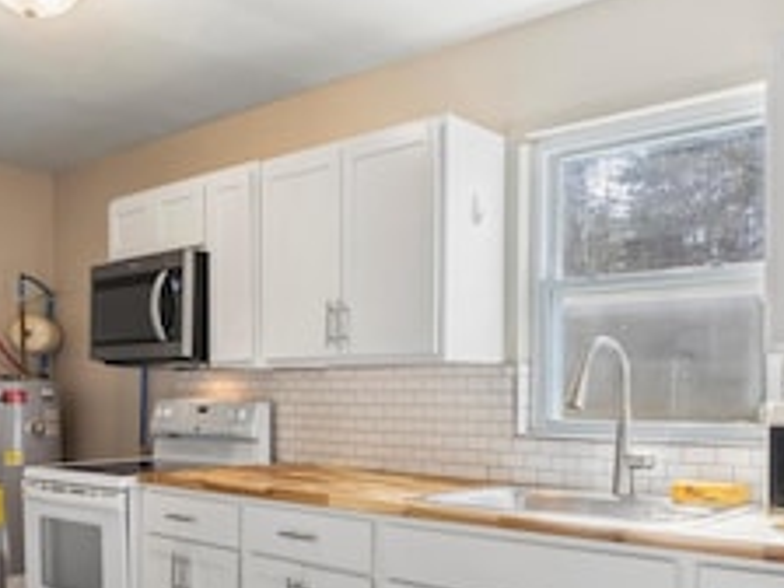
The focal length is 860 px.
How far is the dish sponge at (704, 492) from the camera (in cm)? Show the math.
Edge pixels: (667, 491), (751, 496)
True span: about 23.3 cm
Span in pixels = sqrt((751 - 667)^2 + (496 - 491)^2) = 84 px
Distance = focal length * true span / span in pixels = 860 * 23.3 / 84 = 238.5 cm
